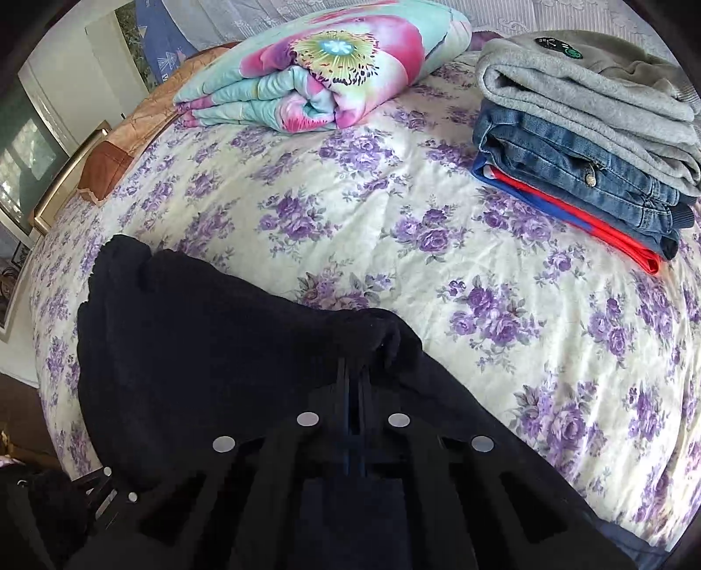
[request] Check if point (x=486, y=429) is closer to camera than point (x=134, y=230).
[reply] yep
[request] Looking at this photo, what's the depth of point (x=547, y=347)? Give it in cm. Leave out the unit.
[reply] 13.3
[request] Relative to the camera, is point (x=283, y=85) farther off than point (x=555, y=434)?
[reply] yep
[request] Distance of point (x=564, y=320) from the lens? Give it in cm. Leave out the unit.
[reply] 13.6
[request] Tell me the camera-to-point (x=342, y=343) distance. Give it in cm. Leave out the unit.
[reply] 13.8
